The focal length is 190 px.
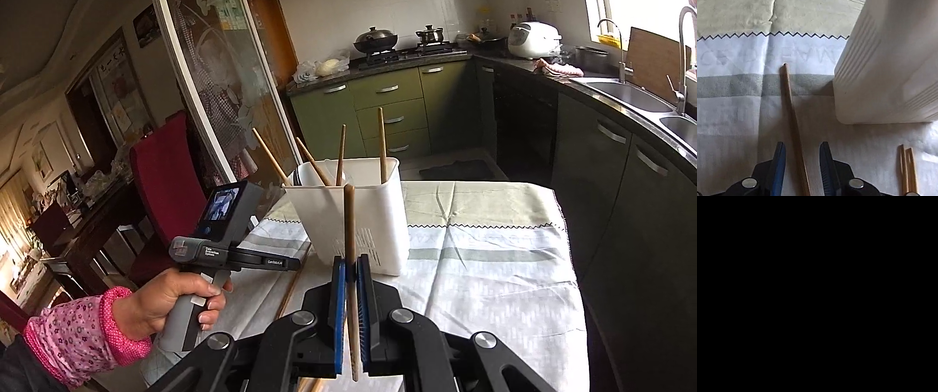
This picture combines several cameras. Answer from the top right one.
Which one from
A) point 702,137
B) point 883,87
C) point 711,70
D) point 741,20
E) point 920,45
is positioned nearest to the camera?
point 920,45

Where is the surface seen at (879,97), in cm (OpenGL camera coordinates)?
(3.8, 0.0, -10.9)

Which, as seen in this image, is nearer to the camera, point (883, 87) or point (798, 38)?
point (883, 87)

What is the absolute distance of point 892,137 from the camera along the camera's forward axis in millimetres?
171

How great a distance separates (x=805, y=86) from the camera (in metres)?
0.174

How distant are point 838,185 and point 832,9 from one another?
216mm

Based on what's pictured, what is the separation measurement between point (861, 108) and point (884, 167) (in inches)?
2.79

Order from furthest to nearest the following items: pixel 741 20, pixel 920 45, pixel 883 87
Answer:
pixel 741 20, pixel 883 87, pixel 920 45

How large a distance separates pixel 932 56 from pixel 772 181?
89 mm

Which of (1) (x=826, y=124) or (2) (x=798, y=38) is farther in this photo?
(2) (x=798, y=38)

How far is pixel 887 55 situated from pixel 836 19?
0.529 feet

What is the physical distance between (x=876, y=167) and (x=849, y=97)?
0.074 metres

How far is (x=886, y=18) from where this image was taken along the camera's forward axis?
7.6 cm

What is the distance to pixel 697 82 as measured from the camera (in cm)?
15.3

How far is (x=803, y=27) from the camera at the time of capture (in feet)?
0.670

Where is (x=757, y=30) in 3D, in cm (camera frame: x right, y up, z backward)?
(-6.5, 7.6, -19.1)

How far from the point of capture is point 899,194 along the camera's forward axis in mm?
150

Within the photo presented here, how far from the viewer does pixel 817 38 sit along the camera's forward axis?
0.201 meters

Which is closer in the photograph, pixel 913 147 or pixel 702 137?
pixel 702 137

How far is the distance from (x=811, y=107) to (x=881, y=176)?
91 mm

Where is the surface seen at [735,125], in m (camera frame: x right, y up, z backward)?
(-0.069, -0.024, -0.147)

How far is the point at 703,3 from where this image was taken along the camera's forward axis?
195 mm

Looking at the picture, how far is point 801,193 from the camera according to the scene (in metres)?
0.136
